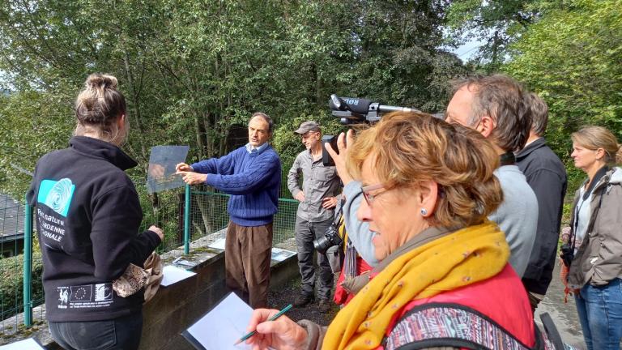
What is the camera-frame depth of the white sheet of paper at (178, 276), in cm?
292.6
